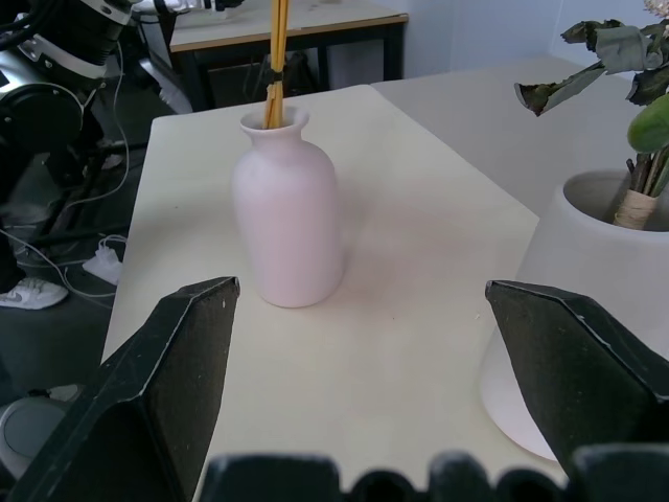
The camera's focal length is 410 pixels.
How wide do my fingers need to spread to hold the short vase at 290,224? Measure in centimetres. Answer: 7 centimetres
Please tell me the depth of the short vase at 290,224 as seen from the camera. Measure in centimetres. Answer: 27 centimetres
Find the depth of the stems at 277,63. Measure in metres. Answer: 0.25 metres
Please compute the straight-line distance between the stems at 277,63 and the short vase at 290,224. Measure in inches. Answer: 4 inches
